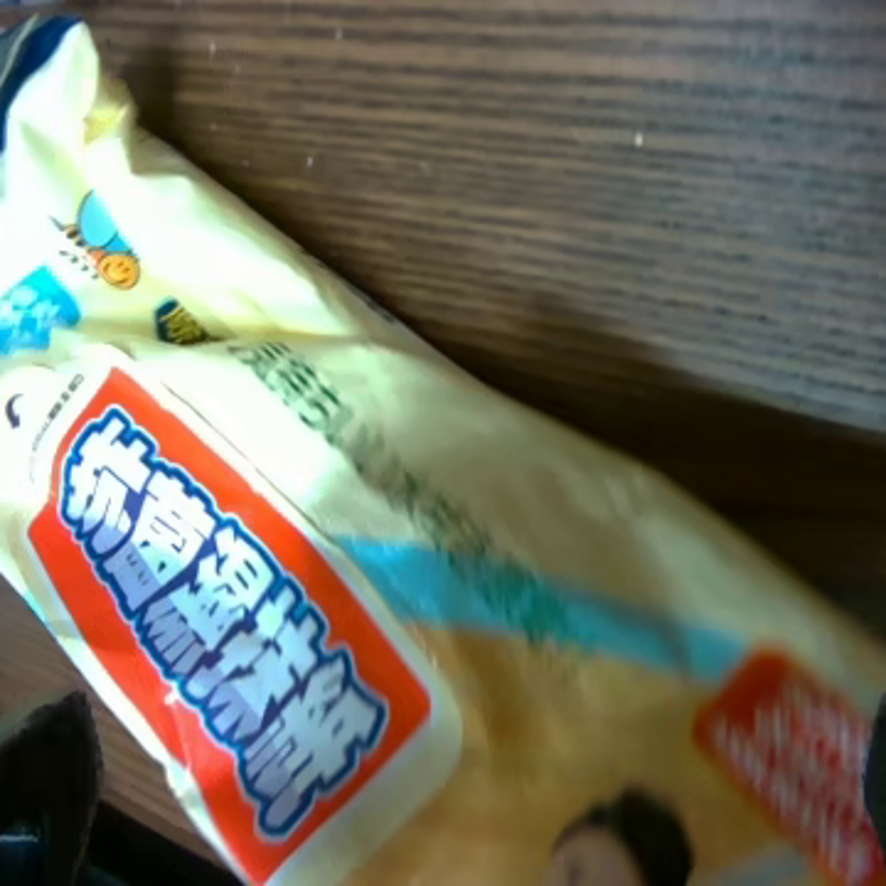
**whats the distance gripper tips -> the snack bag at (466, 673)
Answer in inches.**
0.5

